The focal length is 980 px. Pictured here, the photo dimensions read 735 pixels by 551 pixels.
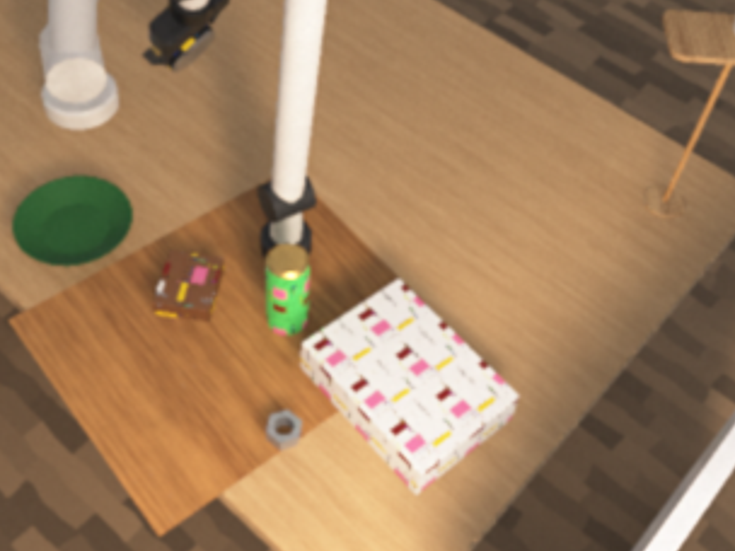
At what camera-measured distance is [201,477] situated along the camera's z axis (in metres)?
1.153

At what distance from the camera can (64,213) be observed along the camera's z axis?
1361 millimetres

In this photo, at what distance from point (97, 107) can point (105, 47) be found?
0.589ft

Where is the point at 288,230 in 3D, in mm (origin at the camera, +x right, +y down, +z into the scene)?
(-104, -59, 1292)

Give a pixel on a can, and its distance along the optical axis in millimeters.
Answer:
(286,288), 1185 millimeters

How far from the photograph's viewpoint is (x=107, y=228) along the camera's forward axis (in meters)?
1.352

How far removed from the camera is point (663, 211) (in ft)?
4.718

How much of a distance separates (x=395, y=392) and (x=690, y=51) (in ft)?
1.785

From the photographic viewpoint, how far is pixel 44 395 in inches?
81.27

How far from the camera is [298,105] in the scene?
1082mm

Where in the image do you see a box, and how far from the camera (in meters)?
(189,286), 1.277 meters

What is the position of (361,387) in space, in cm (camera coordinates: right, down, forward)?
(-0.7, 13.3, 117.0)

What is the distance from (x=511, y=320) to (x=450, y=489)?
0.259 m

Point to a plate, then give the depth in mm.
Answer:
(71,221), 1355 mm

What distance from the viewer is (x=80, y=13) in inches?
52.00

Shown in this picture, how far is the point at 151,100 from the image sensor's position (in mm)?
1510
